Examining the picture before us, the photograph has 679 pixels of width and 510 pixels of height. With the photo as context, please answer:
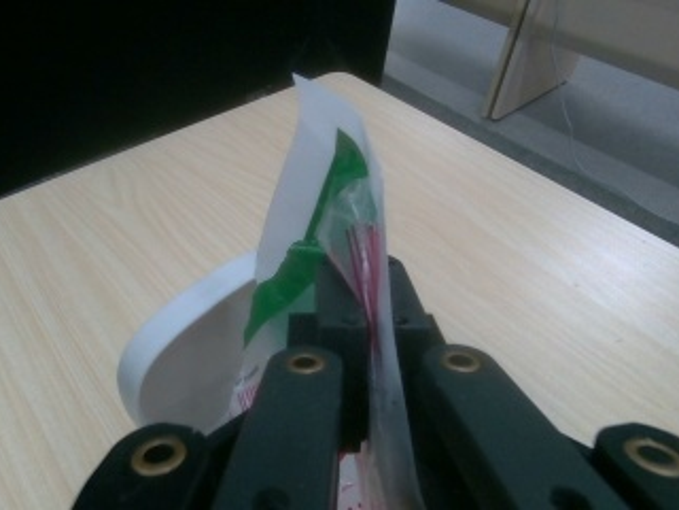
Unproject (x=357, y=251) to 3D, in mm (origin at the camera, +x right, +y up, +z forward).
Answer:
(3, 1, 93)

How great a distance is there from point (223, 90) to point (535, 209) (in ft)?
1.805

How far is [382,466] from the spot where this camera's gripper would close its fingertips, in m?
0.048

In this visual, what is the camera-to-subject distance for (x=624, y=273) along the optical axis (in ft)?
1.324

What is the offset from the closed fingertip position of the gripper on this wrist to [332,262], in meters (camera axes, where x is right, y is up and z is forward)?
(-0.004, 0.005, -0.010)

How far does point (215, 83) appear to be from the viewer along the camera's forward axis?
0.750 metres

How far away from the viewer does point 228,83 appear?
772 millimetres

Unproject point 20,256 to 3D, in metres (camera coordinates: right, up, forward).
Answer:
(-0.263, -0.001, 0.363)

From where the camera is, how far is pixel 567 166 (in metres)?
1.650

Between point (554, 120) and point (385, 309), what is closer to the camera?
point (385, 309)

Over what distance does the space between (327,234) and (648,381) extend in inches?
12.98

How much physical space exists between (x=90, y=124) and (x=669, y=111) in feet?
7.188

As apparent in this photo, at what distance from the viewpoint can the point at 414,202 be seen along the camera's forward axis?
445 millimetres

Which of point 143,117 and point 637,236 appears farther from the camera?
point 143,117

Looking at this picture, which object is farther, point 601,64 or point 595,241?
point 601,64

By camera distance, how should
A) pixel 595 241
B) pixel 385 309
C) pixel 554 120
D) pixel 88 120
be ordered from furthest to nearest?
pixel 554 120
pixel 88 120
pixel 595 241
pixel 385 309

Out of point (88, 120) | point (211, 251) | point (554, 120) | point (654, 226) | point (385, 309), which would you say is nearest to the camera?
point (385, 309)

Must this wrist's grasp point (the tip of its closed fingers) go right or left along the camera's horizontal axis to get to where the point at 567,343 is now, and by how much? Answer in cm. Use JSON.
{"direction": "right", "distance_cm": 16.6}

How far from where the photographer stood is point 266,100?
553 millimetres

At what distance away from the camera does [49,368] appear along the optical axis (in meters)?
0.301

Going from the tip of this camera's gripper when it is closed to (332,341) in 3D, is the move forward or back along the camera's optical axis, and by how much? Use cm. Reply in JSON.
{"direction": "back", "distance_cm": 3.4}

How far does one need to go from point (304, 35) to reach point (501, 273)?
677 mm

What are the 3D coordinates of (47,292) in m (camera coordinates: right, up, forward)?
(-0.225, -0.029, 0.341)

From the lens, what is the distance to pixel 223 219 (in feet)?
1.342

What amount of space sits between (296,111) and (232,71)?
0.297m

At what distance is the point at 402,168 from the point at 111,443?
354 millimetres

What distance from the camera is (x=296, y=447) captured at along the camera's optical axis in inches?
2.11
